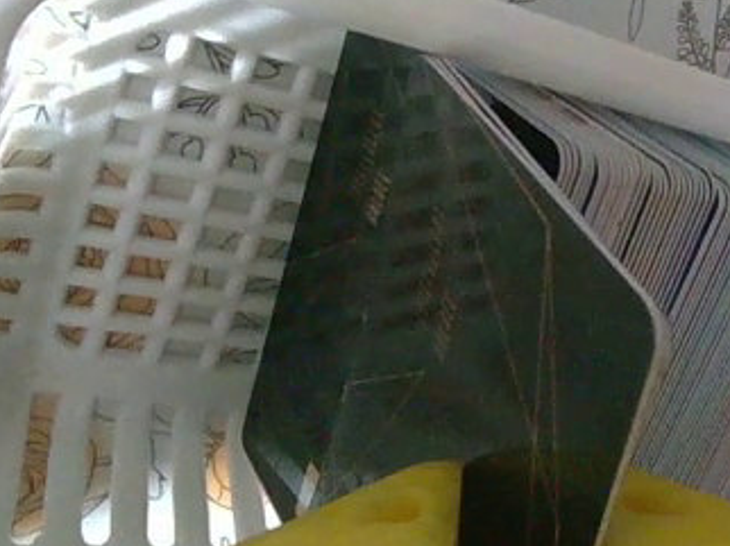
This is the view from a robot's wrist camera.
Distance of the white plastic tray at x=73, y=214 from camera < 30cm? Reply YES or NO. YES
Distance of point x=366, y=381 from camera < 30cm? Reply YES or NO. YES
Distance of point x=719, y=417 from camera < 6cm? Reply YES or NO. NO
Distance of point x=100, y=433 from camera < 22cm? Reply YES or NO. YES
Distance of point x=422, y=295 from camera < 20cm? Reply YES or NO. YES
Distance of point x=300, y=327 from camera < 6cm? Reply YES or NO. NO
